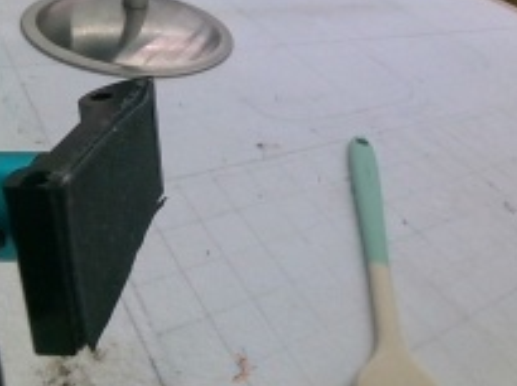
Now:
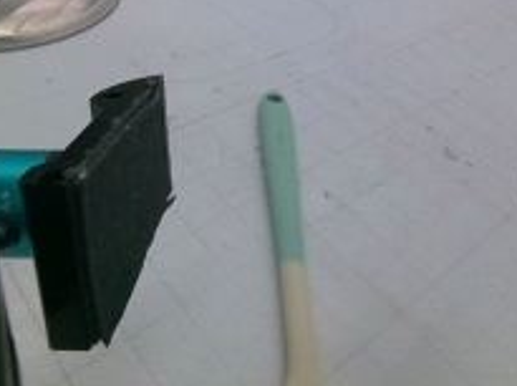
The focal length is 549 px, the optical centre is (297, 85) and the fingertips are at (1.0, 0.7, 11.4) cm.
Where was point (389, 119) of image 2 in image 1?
[457, 173]
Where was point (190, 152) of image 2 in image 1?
[293, 174]
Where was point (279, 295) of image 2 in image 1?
[369, 287]
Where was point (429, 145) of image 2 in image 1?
[491, 197]
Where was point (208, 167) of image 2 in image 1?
[308, 187]
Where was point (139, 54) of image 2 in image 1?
[249, 94]
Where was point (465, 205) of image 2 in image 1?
out of view
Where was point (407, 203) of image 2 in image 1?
[472, 239]
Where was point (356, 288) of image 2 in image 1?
[430, 294]
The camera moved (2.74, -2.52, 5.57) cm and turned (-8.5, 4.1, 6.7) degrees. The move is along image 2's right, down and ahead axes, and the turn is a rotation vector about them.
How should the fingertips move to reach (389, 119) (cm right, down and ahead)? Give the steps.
In image 1: (457, 173)
Lens distortion: small
Corrected for the turn = (457, 173) rotated by (8.5, -4.1, -6.7) degrees = (418, 74)
Shift in y = 74 - 119 = -45 px
Pixels from centre = 74 - 85 = -11 px
Depth = (focal length * move down - pixels from centre * move ahead) / shift = (549 * (-2.52) - (-11) * 5.57) / (-45) = (-1383.48 - (-61.27)) / (-45) = -1322.21 / (-45) = 29.4 cm
Right of the camera = (x - centre x) * depth / focal length = (389 - 297) * 29.4 / 549 = 4.9 cm
Down from the camera = (y - centre y) * depth / focal length = (119 - 85) * 29.4 / 549 = 1.8 cm
Offset = (right, down, depth) - fingertips = (4.9, 1.8, 29.4) - (1.0, 0.7, 11.4) = (3.9, 1.1, 18.0) cm
Would the fingertips close on that exact spot? no
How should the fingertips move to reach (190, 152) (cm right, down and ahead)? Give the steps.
In image 1: (293, 174)
Lens distortion: small
Corrected for the turn = (293, 174) rotated by (8.5, -4.1, -6.7) degrees = (260, 94)
Shift in x = 260 - 190 = 70 px
Pixels from centre = 260 - 297 = -37 px
Depth = (focal length * move right - pixels from centre * move ahead) / shift = (549 * 2.74 - (-37) * 5.57) / 70 = (1504.26 - (-206.09)) / 70 = 1710.35 / 70 = 24.4 cm
Right of the camera = (x - centre x) * depth / focal length = (190 - 297) * 24.4 / 549 = -4.8 cm
Down from the camera = (y - centre y) * depth / focal length = (152 - 85) * 24.4 / 549 = 3.0 cm
Offset = (right, down, depth) - fingertips = (-4.8, 3.0, 24.4) - (1.0, 0.7, 11.4) = (-5.8, 2.3, 13.0) cm
Would the fingertips close on that exact spot? no
